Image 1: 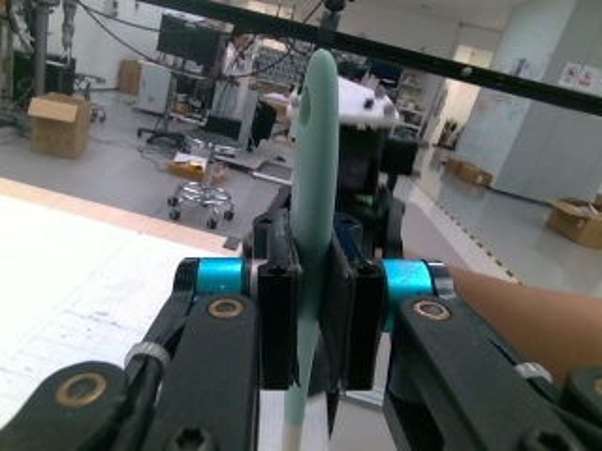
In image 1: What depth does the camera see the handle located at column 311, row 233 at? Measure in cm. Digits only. 9
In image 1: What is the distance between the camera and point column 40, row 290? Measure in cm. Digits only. 36
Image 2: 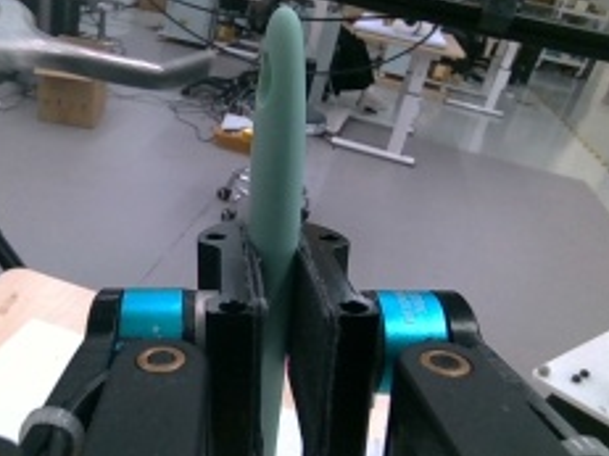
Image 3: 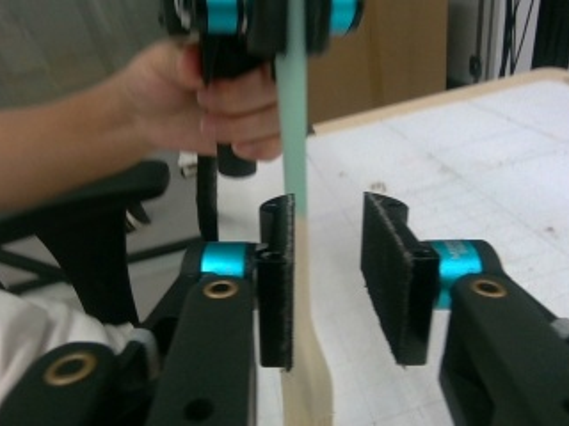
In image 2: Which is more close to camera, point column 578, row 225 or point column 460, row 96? point column 578, row 225
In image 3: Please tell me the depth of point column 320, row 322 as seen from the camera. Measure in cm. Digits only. 26
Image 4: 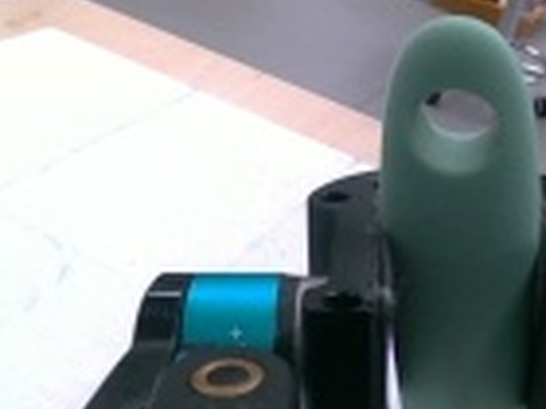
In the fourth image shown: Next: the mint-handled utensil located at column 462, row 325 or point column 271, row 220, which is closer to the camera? mint-handled utensil located at column 462, row 325
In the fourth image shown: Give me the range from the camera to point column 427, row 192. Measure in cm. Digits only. 9
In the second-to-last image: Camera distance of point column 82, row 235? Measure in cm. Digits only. 44
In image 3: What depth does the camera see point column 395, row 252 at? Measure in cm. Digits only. 9
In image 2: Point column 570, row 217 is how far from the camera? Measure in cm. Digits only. 323
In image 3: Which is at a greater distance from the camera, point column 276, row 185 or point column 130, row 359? point column 276, row 185
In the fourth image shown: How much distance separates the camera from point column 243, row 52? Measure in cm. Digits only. 226
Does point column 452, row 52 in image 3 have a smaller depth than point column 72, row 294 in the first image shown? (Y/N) N
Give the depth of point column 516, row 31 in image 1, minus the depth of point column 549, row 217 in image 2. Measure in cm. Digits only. 176
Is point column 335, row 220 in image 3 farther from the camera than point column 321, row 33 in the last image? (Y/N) N
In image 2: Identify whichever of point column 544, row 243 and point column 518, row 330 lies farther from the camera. point column 544, row 243
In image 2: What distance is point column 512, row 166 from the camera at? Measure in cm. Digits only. 380
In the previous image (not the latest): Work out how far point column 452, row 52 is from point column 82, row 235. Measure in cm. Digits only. 242
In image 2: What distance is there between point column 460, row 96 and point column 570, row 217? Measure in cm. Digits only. 218
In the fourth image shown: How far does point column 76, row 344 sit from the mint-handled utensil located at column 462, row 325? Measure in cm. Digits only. 30
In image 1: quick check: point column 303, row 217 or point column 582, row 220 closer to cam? point column 303, row 217
